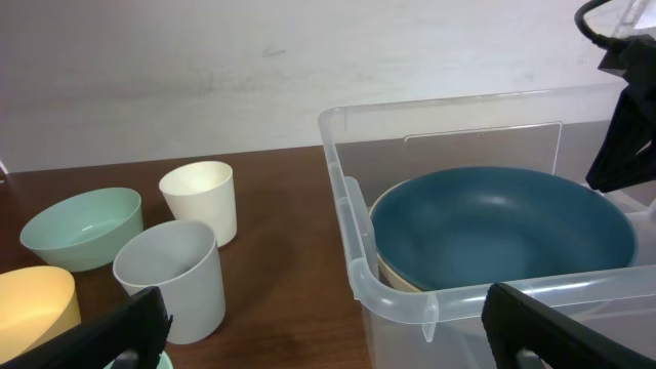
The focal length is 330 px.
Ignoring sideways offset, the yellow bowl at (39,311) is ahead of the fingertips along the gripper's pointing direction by 15cm.
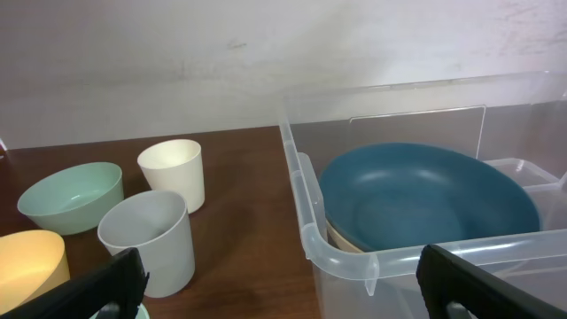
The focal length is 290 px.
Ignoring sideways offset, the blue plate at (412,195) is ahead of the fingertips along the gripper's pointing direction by 23cm.
